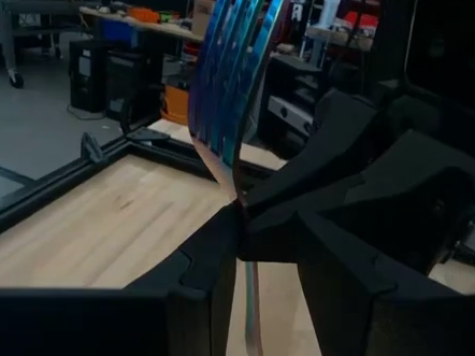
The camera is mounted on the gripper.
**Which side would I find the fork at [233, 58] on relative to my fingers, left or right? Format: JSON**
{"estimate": "left"}

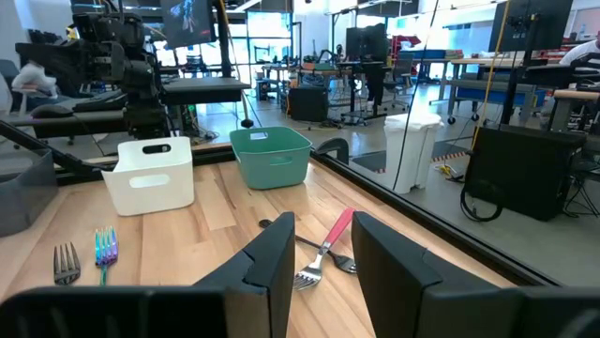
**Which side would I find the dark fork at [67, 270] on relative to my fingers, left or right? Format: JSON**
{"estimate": "left"}

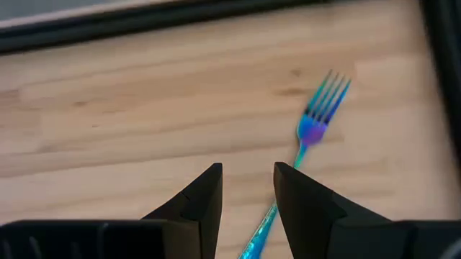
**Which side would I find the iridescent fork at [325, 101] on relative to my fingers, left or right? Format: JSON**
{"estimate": "right"}

